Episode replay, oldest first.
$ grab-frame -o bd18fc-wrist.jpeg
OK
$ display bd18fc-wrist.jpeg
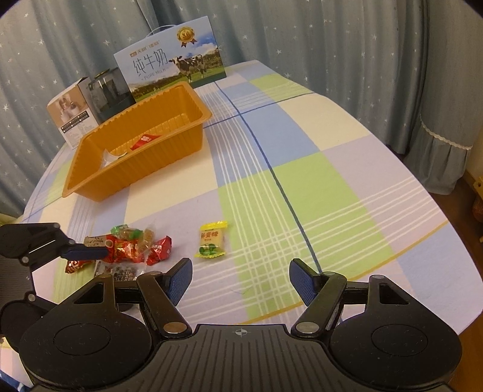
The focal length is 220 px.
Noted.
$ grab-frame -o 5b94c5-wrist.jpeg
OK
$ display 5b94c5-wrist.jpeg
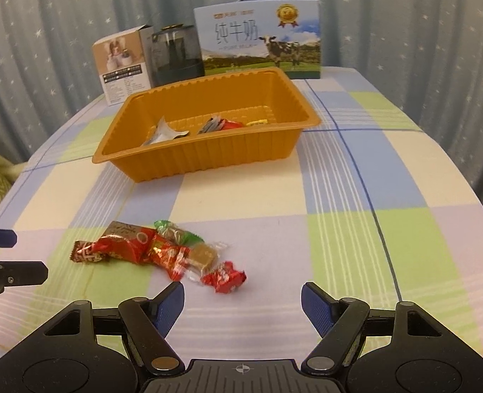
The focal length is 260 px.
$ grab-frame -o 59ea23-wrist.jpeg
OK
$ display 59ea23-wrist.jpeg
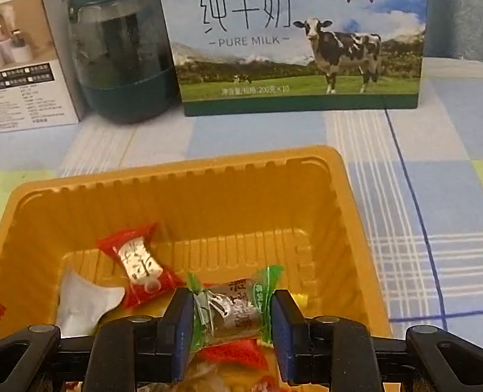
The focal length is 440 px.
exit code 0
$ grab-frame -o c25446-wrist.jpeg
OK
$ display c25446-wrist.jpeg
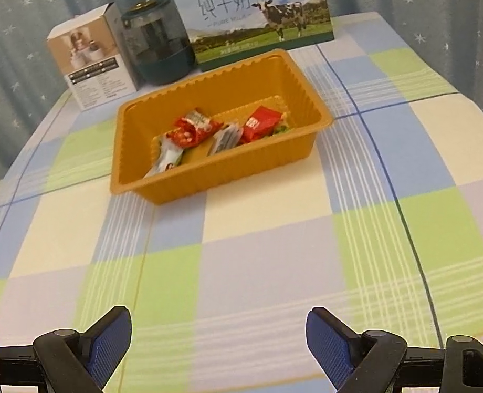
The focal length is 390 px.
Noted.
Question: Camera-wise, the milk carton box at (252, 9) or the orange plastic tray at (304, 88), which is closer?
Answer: I'd say the orange plastic tray.

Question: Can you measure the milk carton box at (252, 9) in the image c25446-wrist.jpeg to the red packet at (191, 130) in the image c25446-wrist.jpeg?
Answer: Approximately 29.3 centimetres.

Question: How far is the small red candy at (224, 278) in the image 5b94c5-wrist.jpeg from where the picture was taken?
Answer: The depth is 19.6 centimetres.

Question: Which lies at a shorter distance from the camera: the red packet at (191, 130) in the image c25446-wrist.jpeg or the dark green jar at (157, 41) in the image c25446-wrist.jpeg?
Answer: The closer one is the red packet.

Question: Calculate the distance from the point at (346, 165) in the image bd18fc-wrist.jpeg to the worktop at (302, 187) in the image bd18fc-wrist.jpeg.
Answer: Approximately 6.9 centimetres.

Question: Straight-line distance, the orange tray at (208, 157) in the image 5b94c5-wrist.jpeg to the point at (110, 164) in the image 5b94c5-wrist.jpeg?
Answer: The distance is about 18.5 centimetres.

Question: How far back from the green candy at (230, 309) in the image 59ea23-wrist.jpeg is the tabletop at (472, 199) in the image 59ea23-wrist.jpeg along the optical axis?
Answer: Close to 23.4 centimetres.

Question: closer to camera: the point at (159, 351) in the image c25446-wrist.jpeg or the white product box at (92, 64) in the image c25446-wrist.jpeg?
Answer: The nearer one is the point at (159, 351) in the image c25446-wrist.jpeg.

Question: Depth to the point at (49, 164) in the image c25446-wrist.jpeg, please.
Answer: It's roughly 66.2 centimetres from the lens.

